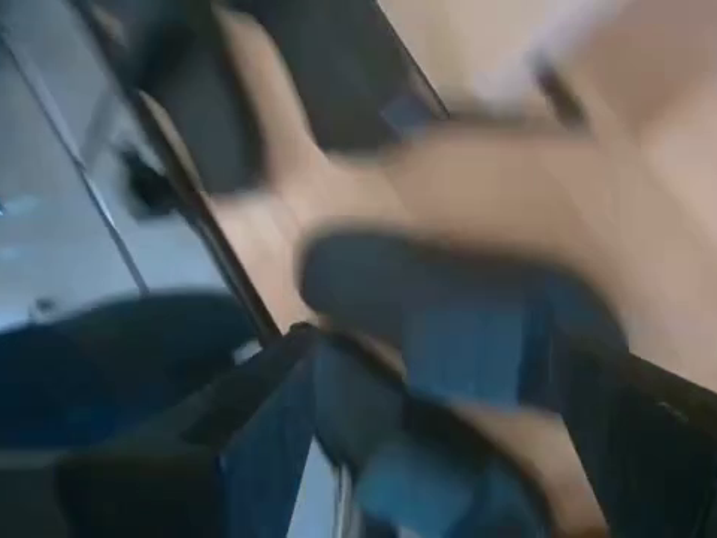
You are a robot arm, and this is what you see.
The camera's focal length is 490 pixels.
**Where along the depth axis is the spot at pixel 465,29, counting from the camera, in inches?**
Roughly 11.5 inches.

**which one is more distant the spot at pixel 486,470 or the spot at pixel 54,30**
Probably the spot at pixel 54,30.

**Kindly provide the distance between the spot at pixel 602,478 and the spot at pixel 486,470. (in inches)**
Estimated: 10.0 inches.

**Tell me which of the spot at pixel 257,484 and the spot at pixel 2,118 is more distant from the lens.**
The spot at pixel 2,118 sits farther back.

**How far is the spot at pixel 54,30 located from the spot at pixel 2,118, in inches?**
I get 34.3 inches.

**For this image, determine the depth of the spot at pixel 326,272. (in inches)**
It's about 14.3 inches away.

